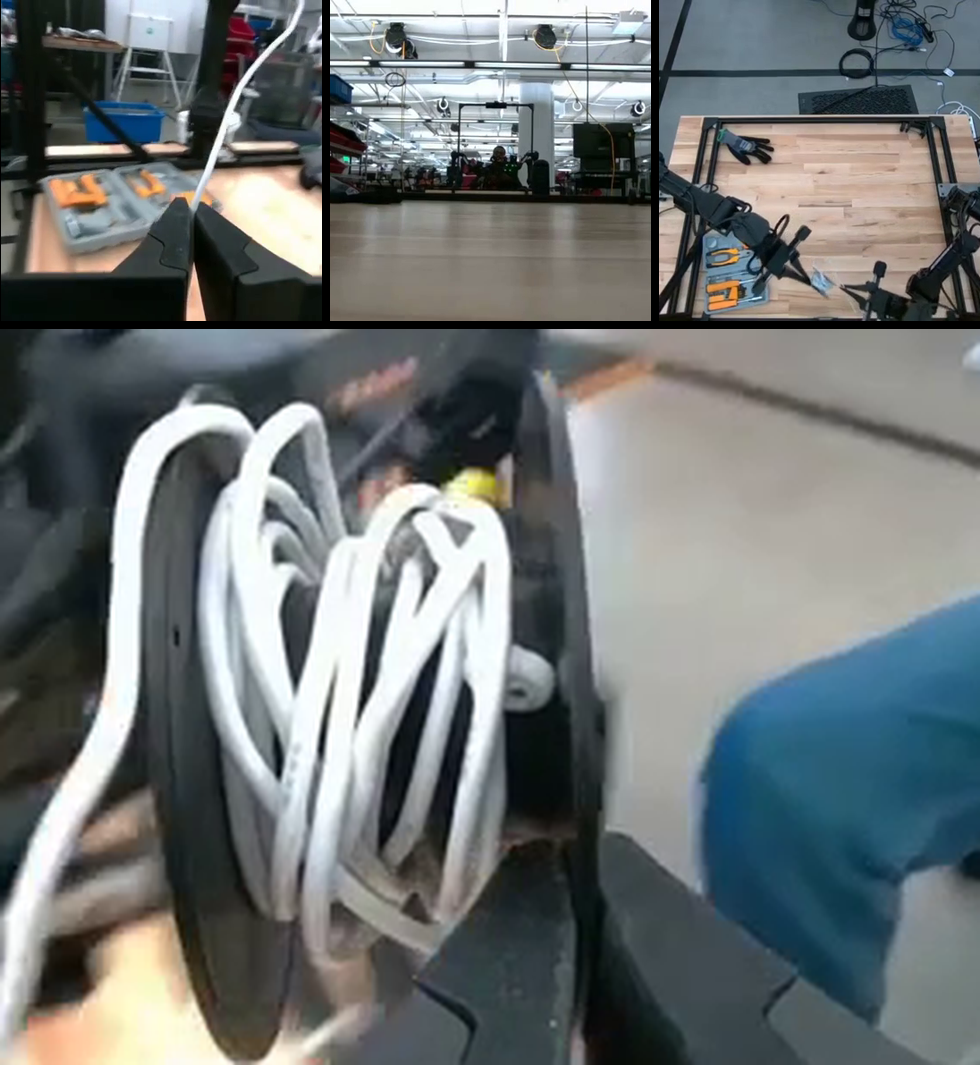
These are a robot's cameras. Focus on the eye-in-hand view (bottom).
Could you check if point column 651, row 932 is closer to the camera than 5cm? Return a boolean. False
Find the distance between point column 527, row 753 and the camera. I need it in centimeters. 12.0cm
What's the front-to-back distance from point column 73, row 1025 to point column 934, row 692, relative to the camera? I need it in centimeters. 19.4cm
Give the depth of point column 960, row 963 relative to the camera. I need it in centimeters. 128.0cm
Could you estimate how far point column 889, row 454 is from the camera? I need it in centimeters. 227.7cm
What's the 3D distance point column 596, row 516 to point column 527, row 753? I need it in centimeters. 216.0cm
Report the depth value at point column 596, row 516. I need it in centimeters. 223.9cm
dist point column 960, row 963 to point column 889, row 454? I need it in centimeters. 130.7cm
